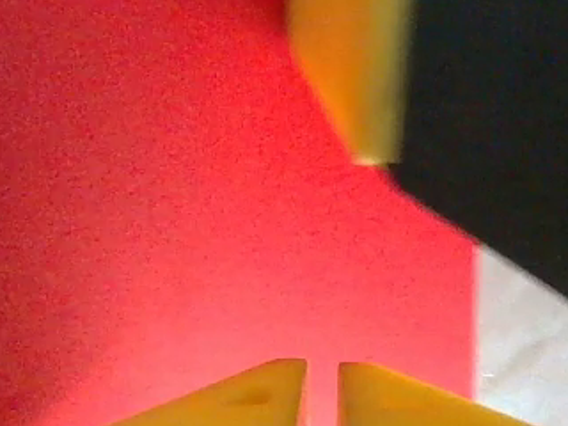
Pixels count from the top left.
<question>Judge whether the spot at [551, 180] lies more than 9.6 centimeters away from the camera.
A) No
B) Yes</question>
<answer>A) No</answer>
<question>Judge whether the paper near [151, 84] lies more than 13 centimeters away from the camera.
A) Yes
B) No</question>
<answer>B) No</answer>
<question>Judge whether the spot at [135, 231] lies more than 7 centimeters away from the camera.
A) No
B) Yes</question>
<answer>B) Yes</answer>
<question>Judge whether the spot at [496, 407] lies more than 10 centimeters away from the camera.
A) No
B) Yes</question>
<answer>B) Yes</answer>
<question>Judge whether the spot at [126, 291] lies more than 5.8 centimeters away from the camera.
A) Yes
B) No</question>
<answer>A) Yes</answer>
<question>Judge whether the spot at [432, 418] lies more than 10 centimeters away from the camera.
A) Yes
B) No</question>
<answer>B) No</answer>
